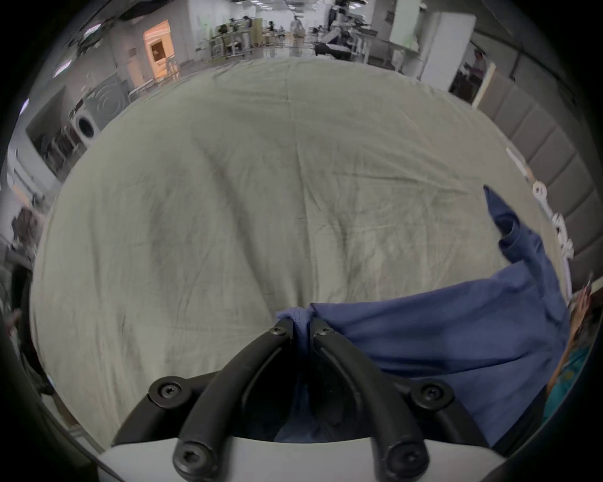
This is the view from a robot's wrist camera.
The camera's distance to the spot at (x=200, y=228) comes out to 6.8 inches.
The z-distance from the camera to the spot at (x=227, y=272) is 5.7 inches.
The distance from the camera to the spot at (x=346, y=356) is 2.6 inches.
